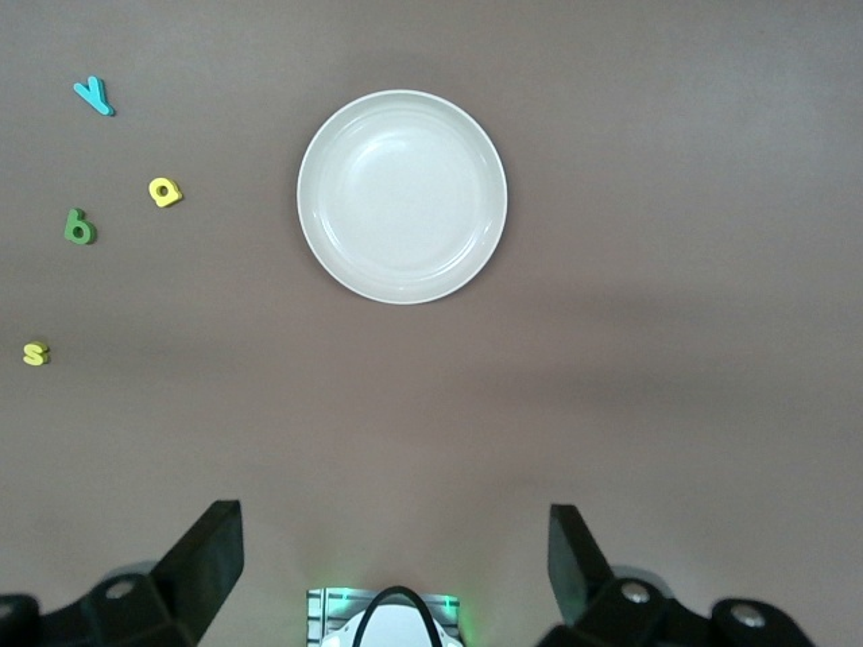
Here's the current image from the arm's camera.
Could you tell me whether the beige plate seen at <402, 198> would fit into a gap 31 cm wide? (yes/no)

yes

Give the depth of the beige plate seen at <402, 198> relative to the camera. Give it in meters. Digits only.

0.512

